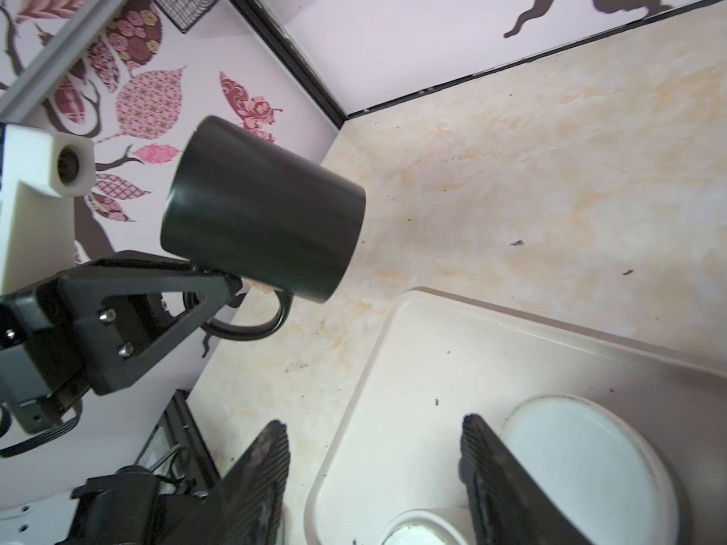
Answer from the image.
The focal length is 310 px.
Input: Check whether the distance from the camera to pixel (387, 21) is below 230 millimeters.
Output: no
Input: I'd like to know which is nearer the camera: pixel (117, 517) or pixel (455, 31).
Output: It's pixel (117, 517).
Input: Checking: how far is pixel (574, 375) from my camera right now?
Output: Around 241 millimeters.
Input: In three-dimensional space, how far apart are pixel (387, 21) and pixel (485, 71)?
Output: ~199 millimeters
Input: Report the depth value at pixel (485, 71).
Output: Estimated at 521 millimeters.
Input: How far back from the lens is pixel (489, 525)?
Output: That's 78 millimeters.
